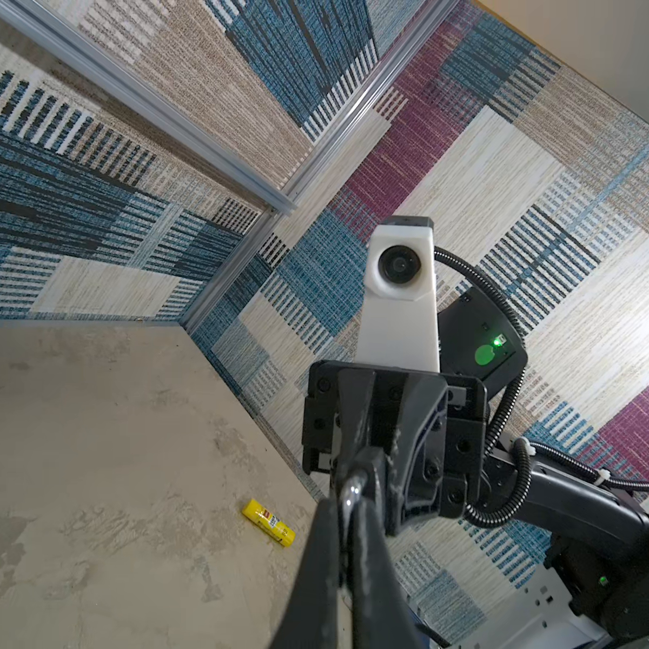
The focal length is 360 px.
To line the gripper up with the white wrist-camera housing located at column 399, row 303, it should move three centimetres right and zero centimetres up.
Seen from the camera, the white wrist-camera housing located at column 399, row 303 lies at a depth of twenty centimetres.
